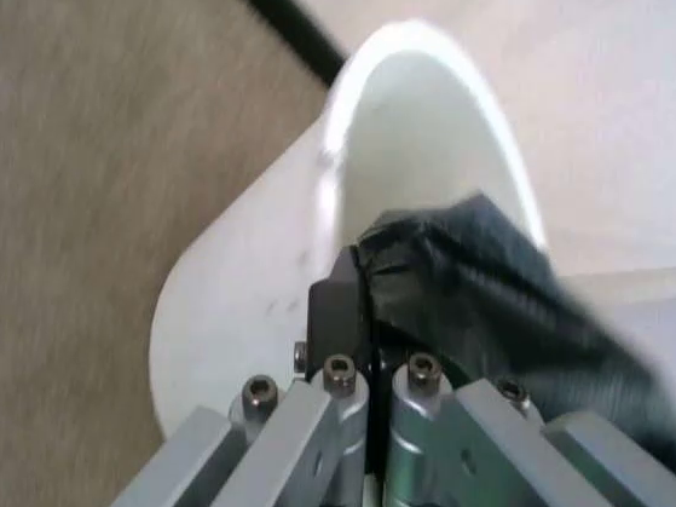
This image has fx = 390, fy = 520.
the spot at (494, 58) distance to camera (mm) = 540
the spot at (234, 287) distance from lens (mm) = 234
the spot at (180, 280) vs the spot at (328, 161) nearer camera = spot at (328, 161)
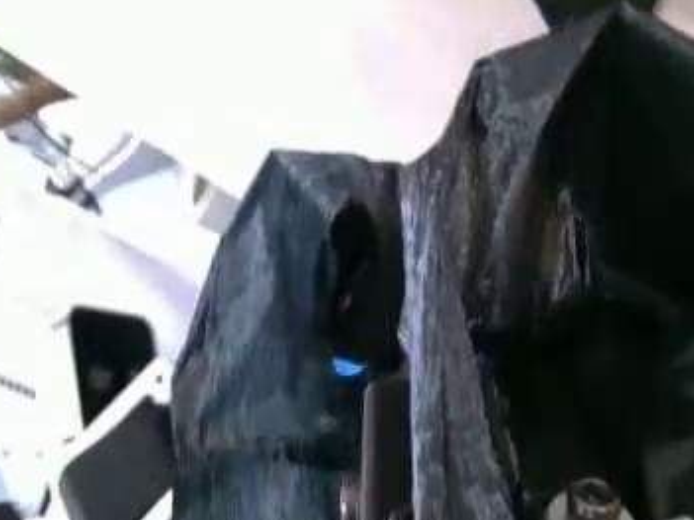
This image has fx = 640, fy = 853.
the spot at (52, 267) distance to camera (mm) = 1248
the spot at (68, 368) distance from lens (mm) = 238
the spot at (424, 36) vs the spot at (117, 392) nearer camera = spot at (117, 392)
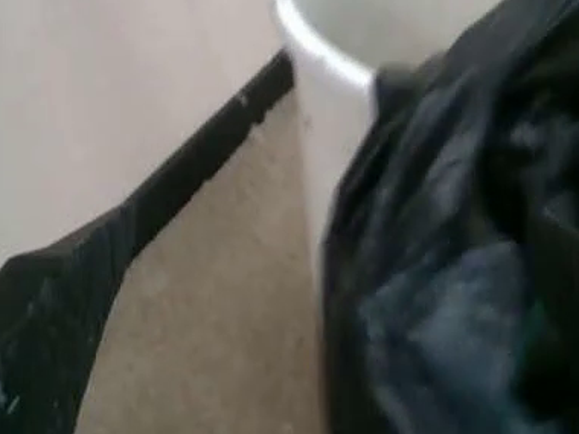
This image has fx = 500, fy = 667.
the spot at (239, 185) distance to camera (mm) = 613
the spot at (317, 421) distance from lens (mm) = 423
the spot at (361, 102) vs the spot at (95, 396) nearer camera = spot at (361, 102)
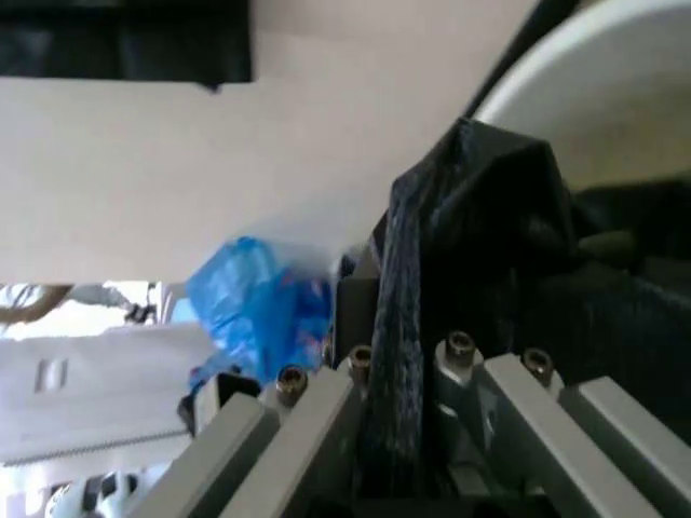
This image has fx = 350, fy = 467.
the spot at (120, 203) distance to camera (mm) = 543
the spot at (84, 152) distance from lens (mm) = 459
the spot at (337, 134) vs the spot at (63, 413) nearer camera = spot at (337, 134)
